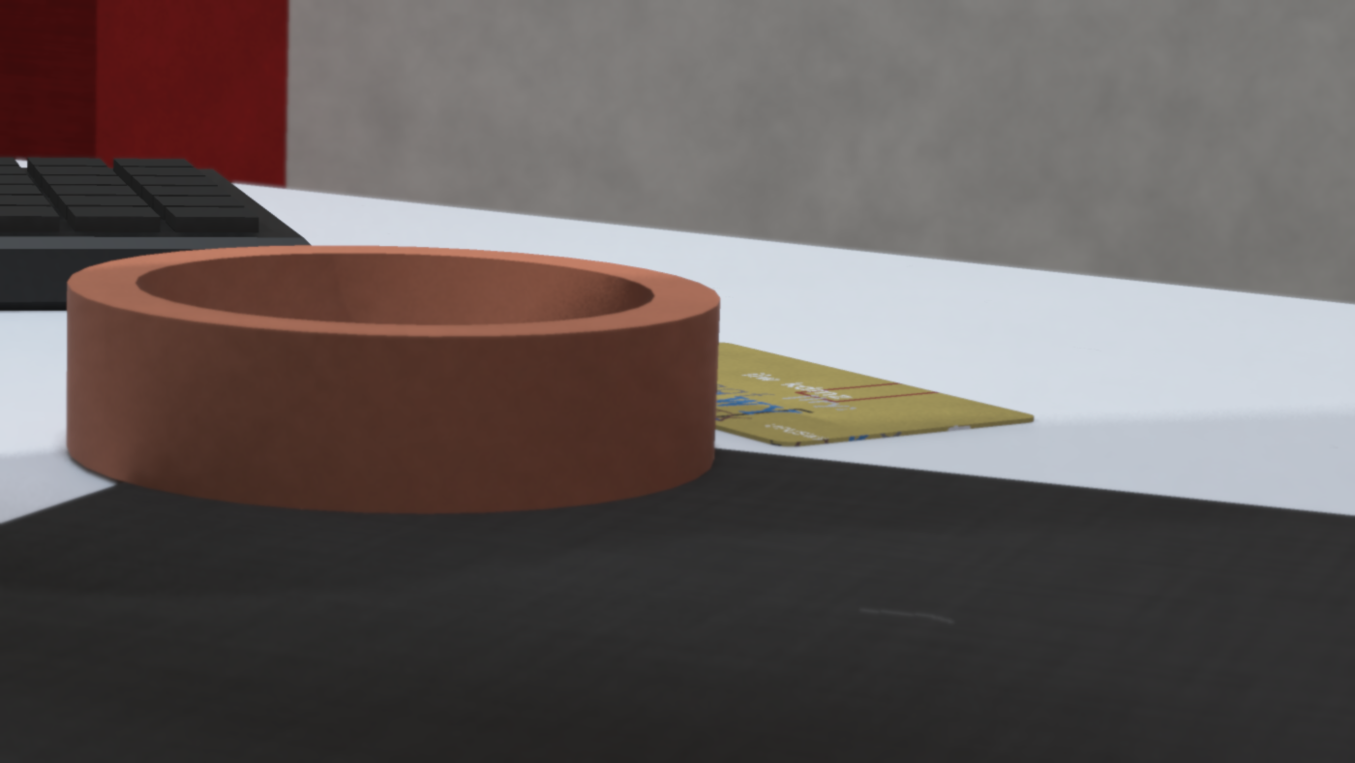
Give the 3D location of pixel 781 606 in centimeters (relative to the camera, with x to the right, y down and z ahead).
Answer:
(1.2, 2.7, 37.8)

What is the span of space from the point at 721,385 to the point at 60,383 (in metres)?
0.110

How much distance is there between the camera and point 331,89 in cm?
251.1

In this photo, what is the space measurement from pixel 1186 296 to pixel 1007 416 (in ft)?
0.565

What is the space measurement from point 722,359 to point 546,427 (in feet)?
0.451

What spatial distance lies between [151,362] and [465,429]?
45 millimetres

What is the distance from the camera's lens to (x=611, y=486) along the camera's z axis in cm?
43.5

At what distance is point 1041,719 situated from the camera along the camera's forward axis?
1.089 ft

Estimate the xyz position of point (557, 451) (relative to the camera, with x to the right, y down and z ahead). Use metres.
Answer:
(-0.016, 0.010, 0.428)

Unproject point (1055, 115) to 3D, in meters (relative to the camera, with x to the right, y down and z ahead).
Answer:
(0.307, -0.216, 2.569)

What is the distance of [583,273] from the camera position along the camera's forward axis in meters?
0.492

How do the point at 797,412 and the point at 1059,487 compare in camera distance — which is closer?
the point at 1059,487

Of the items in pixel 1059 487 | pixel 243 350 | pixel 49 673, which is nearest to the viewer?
pixel 49 673

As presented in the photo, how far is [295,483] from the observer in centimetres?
42.2

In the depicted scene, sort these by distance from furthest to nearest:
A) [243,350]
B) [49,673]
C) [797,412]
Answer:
[797,412], [243,350], [49,673]

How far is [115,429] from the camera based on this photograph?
43.6 centimetres

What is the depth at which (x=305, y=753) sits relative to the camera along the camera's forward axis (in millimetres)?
309

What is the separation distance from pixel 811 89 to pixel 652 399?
6.968ft

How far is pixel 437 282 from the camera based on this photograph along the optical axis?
0.503m

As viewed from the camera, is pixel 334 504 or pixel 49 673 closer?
pixel 49 673

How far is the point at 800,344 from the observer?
0.588 m

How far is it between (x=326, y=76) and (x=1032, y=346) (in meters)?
1.957

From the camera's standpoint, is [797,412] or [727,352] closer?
[797,412]
